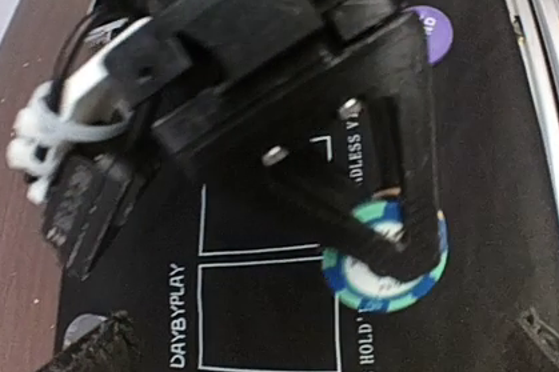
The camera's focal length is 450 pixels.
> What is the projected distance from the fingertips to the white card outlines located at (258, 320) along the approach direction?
0.116m
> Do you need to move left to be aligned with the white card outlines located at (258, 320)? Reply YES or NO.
YES
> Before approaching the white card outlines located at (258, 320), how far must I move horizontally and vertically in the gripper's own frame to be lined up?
0.039m left, then 0.132m down
